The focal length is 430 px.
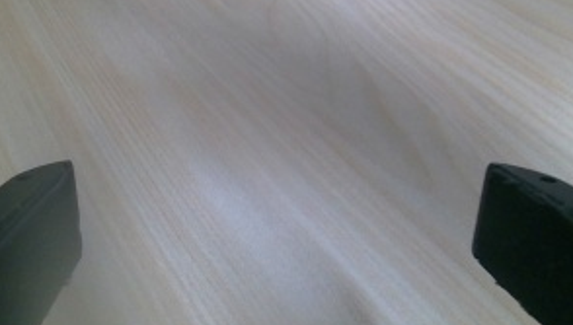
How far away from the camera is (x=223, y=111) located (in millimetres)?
182

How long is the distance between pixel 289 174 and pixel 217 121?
0.127ft

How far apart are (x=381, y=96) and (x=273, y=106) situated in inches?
1.88

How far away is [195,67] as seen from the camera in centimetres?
19.2

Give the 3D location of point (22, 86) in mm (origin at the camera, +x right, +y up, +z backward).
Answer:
(-120, 35, -179)

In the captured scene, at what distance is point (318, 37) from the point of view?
0.206 meters

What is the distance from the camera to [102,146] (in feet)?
0.555

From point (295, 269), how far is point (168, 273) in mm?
46

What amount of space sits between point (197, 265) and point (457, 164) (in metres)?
0.111

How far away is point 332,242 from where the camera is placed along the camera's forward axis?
161mm

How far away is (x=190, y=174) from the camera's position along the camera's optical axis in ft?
0.550

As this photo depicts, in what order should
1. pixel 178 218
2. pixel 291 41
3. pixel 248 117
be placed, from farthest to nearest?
1. pixel 291 41
2. pixel 248 117
3. pixel 178 218

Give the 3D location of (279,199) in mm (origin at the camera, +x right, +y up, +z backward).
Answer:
(-3, -14, -166)

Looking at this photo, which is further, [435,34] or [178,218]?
[435,34]

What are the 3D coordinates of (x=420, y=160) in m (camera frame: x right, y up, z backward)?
(0.054, 0.001, -0.180)

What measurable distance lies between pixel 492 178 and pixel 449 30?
141mm

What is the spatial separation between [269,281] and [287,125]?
0.066 metres

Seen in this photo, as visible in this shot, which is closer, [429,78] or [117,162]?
[117,162]

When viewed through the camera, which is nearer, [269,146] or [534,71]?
[269,146]

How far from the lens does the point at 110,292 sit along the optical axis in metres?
0.144

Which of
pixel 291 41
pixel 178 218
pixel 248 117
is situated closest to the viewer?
pixel 178 218

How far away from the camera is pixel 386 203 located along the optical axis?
170 mm

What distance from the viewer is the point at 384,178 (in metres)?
0.175
